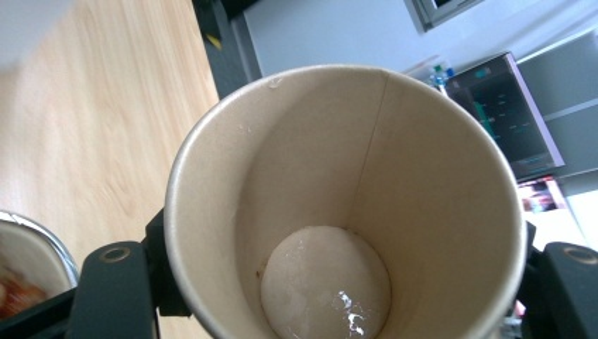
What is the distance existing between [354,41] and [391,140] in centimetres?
146.9

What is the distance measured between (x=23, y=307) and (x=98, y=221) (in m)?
0.156

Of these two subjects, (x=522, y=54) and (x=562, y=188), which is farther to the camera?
(x=522, y=54)

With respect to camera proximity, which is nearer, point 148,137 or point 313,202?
point 313,202

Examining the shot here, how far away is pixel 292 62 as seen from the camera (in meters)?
1.618

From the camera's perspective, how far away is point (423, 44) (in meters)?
1.291

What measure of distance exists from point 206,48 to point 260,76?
1.068 feet

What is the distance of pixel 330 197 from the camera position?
0.145 meters

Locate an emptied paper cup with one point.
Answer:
[346, 205]

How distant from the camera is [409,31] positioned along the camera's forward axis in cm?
131.0

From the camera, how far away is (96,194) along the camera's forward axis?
0.298 meters

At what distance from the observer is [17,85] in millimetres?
275

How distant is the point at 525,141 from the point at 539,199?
0.280m

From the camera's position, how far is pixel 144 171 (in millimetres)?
348

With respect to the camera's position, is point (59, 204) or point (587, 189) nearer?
point (59, 204)

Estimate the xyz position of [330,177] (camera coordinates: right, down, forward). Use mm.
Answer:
(14, 3, 134)

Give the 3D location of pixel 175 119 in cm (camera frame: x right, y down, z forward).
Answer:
(-16.5, -6.7, 41.2)

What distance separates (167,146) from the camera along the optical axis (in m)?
0.386
